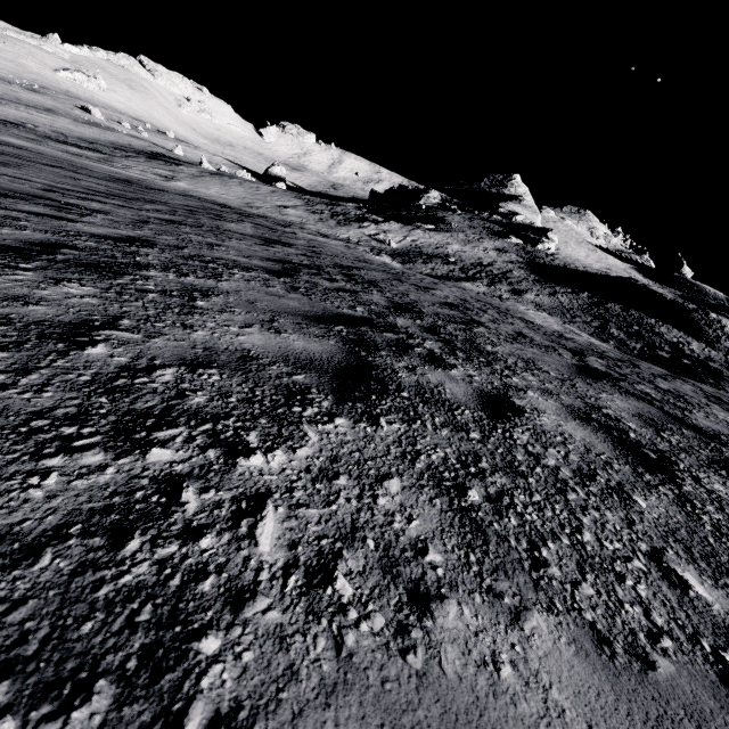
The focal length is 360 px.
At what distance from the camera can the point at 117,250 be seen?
3.95m

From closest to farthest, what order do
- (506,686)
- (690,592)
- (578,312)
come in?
(506,686) < (690,592) < (578,312)

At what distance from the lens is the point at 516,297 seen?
22.1 m

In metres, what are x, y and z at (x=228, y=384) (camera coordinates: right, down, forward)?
(-0.67, 0.10, 1.79)

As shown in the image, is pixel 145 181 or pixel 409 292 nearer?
pixel 409 292

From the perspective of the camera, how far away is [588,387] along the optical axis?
4469 mm

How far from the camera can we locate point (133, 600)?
2.49ft

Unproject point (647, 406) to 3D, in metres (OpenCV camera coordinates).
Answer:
(3.48, 0.51, 4.48)

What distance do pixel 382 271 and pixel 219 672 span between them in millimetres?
12159

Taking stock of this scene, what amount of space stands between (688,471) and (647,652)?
7.29ft

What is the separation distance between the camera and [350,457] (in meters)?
1.51

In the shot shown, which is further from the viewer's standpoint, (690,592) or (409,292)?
(409,292)

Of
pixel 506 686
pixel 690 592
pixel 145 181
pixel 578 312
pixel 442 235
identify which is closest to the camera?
pixel 506 686

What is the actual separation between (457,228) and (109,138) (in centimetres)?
4013

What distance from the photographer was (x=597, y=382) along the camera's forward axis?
199 inches

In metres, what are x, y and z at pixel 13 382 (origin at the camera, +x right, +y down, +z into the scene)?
(-1.26, 0.06, 1.31)

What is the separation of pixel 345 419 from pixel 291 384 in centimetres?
40

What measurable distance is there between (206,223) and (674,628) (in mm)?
11220

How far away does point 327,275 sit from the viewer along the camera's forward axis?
24.8ft

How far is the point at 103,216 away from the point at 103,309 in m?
5.07

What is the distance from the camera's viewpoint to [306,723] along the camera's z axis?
2.11ft

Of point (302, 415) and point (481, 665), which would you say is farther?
point (302, 415)

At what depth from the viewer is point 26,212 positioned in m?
4.47
